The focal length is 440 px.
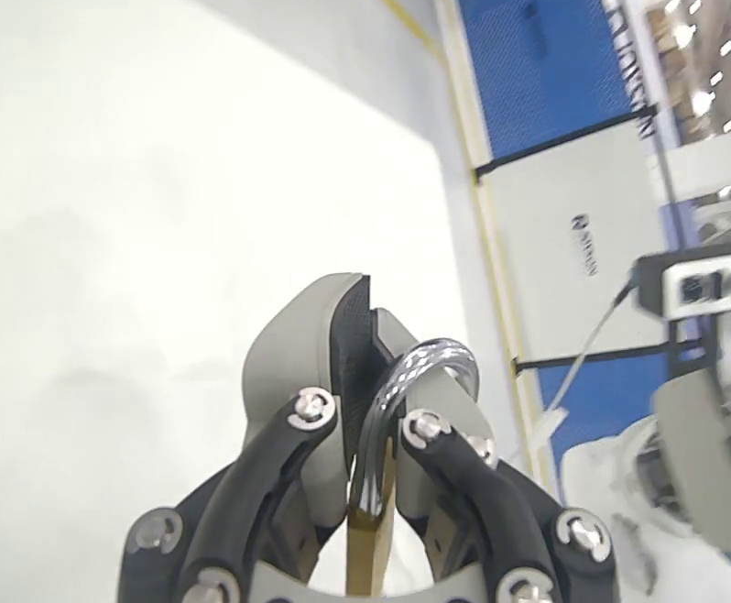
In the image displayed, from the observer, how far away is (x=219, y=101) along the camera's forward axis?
0.964ft

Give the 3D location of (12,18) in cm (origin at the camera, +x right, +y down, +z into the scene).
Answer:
(-16.1, -12.9, 19.4)

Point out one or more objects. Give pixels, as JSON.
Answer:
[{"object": "steel shackle", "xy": [420, 368]}, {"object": "brass padlock", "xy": [366, 552]}]

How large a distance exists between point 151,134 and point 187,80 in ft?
0.169

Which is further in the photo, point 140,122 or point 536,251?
point 536,251

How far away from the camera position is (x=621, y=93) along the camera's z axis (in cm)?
263.4

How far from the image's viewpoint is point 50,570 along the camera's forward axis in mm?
173

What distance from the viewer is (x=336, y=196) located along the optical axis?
0.391 meters

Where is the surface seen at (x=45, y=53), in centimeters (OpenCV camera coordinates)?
(-15.2, -11.7, 20.5)

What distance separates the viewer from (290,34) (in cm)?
157.8

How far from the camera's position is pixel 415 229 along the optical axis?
0.517m

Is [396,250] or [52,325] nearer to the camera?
[52,325]

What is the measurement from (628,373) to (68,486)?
122.84 inches

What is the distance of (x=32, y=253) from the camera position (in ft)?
0.620

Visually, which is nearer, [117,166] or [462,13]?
[117,166]

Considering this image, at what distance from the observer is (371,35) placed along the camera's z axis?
83.63 inches

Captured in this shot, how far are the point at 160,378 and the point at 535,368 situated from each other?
3158mm

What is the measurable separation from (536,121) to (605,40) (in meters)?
0.596
